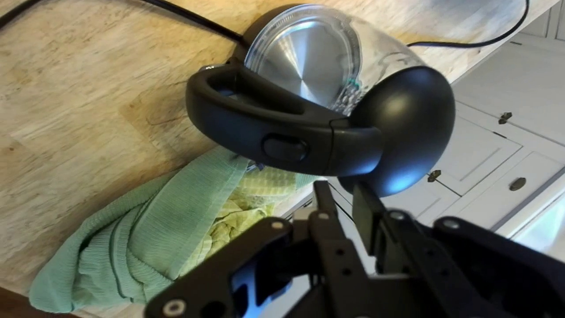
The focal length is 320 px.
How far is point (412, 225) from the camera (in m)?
0.122
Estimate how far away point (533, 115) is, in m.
1.498
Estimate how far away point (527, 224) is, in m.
1.222
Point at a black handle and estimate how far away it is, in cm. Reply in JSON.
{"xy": [273, 127], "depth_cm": 21.0}
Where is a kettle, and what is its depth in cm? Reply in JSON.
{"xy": [301, 115], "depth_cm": 22.5}
